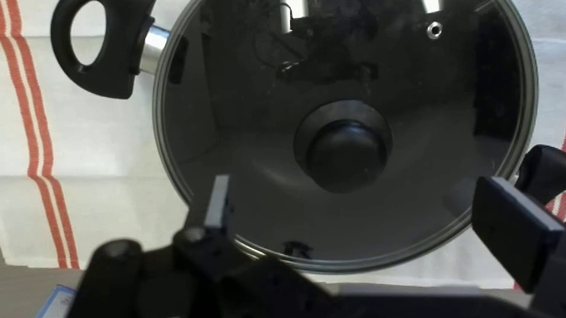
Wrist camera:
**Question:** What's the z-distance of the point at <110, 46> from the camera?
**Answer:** Approximately 27.2 centimeters

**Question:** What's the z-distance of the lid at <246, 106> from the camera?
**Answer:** Approximately 27.5 centimeters

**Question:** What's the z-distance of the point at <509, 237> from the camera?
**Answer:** Approximately 14.0 centimeters

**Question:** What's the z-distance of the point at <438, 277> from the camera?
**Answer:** Approximately 48.6 centimeters

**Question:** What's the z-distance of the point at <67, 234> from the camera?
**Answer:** Approximately 48.1 centimeters

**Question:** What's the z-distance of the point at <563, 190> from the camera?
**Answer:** Approximately 30.8 centimeters

